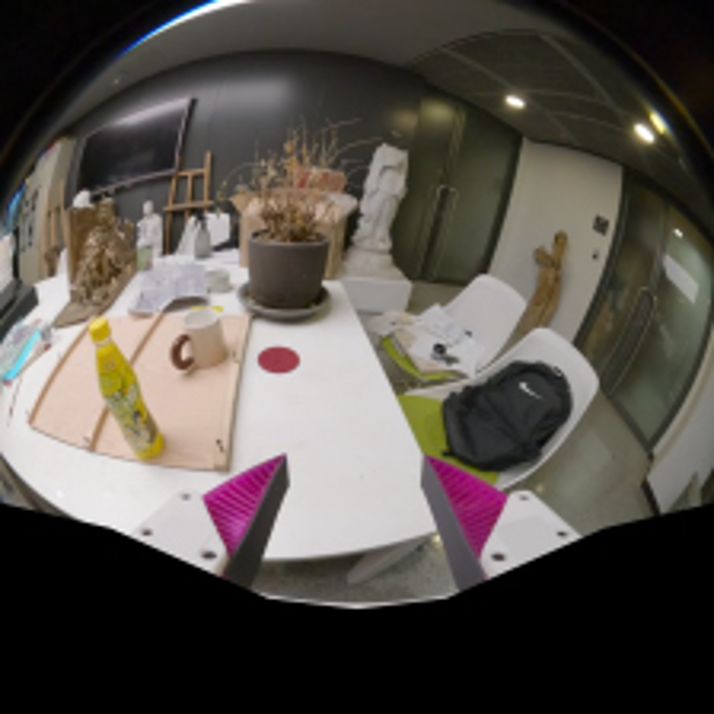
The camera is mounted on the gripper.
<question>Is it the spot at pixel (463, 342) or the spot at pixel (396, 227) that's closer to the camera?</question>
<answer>The spot at pixel (463, 342) and the spot at pixel (396, 227) differ in depth, and the closer of them is the spot at pixel (463, 342).</answer>
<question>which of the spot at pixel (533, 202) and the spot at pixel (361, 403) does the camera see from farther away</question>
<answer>Depth comparison of the spot at pixel (533, 202) and the spot at pixel (361, 403): the farther is the spot at pixel (533, 202).</answer>
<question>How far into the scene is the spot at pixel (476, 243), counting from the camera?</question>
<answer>The spot at pixel (476, 243) sits 3.42 meters from the camera.</answer>
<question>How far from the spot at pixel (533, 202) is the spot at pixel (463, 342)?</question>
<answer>The 3D distance between the spot at pixel (463, 342) and the spot at pixel (533, 202) comes to 3.08 meters.</answer>
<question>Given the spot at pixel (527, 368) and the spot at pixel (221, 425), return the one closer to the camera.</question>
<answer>Looking at the spot at pixel (527, 368) and the spot at pixel (221, 425), what sits nearer the lens is the spot at pixel (221, 425).</answer>
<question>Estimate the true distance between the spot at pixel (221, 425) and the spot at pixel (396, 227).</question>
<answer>The distance of the spot at pixel (221, 425) from the spot at pixel (396, 227) is about 3.16 meters.</answer>
